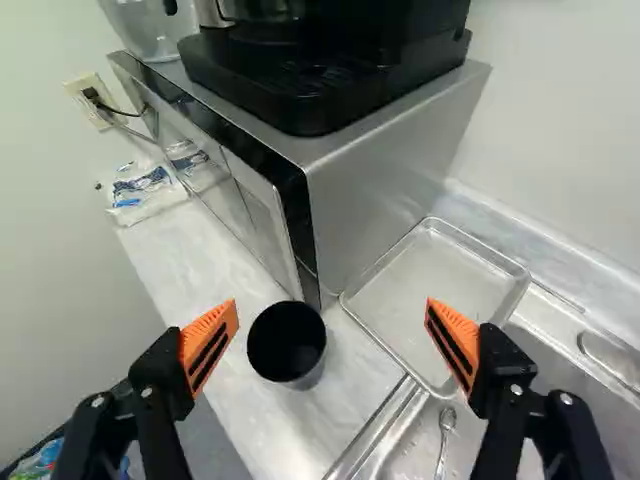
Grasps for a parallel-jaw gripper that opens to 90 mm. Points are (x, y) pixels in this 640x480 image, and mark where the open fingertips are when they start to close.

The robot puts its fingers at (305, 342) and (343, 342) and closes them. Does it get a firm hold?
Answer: Yes

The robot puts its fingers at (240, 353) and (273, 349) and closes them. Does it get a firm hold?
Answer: Yes

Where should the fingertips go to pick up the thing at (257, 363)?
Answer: [[290, 357], [297, 408]]

